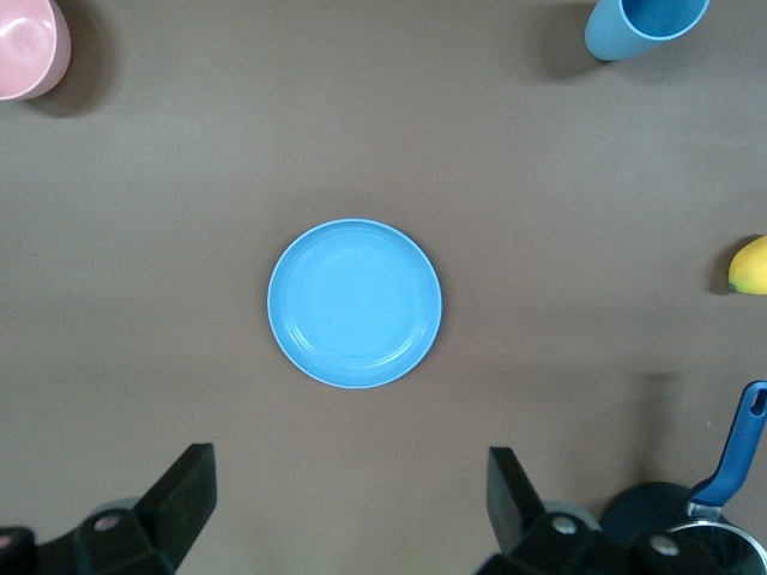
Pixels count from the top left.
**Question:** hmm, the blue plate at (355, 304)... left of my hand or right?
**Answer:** Left

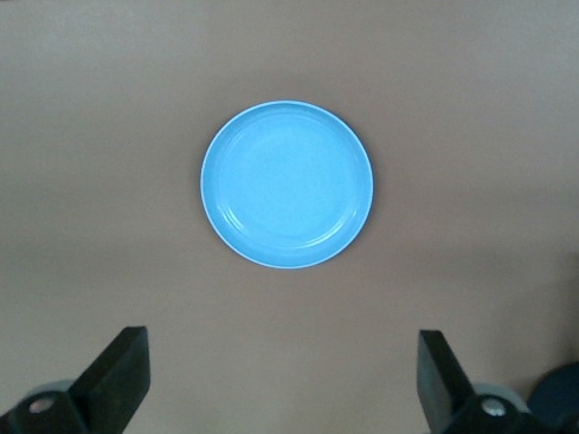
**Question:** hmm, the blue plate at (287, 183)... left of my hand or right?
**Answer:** Left

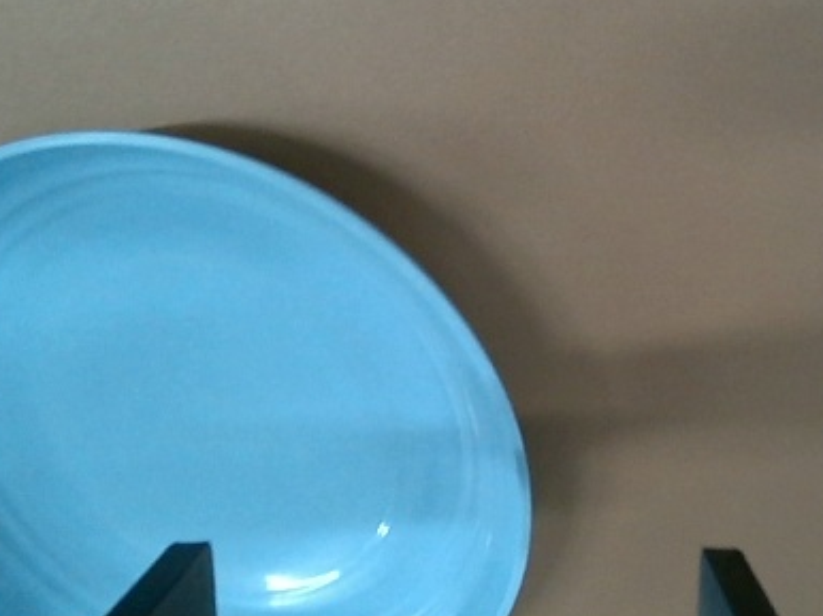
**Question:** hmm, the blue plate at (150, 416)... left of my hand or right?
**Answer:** Left

